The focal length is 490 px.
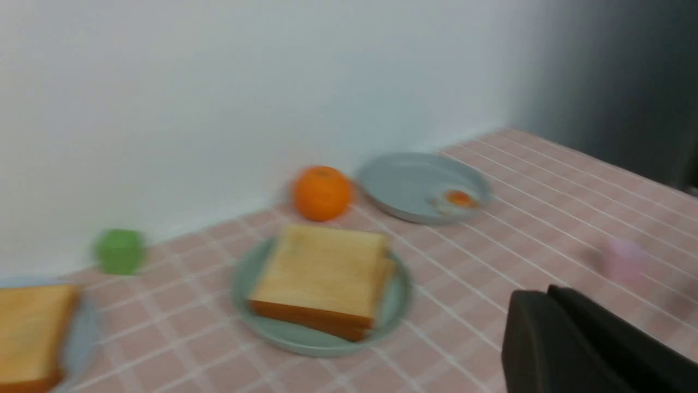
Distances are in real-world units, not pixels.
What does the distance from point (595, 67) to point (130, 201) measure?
1.03 metres

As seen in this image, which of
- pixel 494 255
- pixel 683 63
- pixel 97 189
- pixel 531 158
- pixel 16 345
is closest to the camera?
pixel 16 345

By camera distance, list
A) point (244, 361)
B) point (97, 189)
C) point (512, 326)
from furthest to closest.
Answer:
point (97, 189) → point (244, 361) → point (512, 326)

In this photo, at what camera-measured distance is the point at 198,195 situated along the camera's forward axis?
0.61 metres

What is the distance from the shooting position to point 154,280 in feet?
1.76

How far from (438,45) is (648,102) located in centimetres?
95.8

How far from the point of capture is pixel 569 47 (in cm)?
101.8

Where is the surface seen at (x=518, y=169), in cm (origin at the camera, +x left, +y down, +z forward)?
(-27.9, -5.6, 83.0)

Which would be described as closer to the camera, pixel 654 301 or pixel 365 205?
pixel 654 301

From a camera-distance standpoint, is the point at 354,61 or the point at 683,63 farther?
the point at 683,63

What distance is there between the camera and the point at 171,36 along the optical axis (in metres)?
0.51

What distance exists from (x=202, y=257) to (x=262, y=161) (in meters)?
0.15

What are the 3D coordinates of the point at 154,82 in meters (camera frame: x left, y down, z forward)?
(0.207, -0.125, 0.516)

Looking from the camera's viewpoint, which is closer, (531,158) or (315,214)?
(315,214)

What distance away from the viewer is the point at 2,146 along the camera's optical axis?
0.46m

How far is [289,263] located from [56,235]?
25.5 centimetres

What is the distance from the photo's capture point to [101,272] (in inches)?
21.35

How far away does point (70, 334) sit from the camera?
1.468 ft

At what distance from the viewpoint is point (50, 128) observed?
0.47m

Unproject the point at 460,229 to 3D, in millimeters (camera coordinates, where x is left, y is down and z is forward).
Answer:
(-144, 36, 658)

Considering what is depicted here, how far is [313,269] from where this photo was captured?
18.68 inches

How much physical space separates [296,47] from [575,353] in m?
0.57

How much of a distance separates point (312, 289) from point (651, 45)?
4.099 ft
